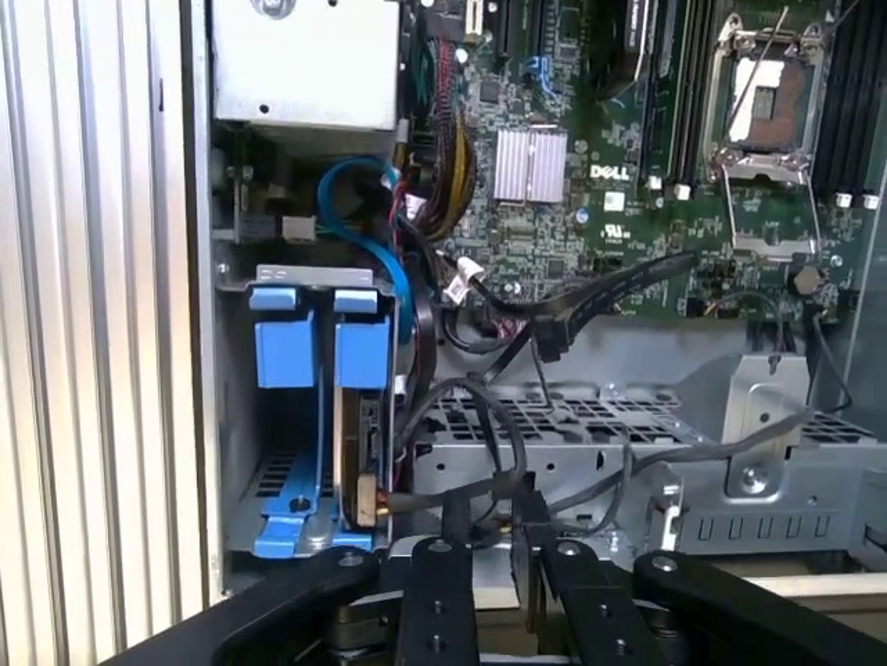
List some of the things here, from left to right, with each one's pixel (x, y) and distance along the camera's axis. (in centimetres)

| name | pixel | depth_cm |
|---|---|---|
| corrugated metal panel | [101, 527] | 37.4 |
| blue cable | [336, 225] | 26.8 |
| black cable | [413, 239] | 27.3 |
| black cable | [423, 371] | 26.3 |
| black cable | [449, 317] | 36.1 |
| black cable | [487, 428] | 29.0 |
| silver heatsink | [530, 167] | 33.8 |
| blue cable | [539, 68] | 32.3 |
| green motherboard | [620, 204] | 35.7 |
| black cable | [625, 473] | 27.6 |
| black cable | [771, 432] | 26.8 |
| black cable | [825, 350] | 39.0 |

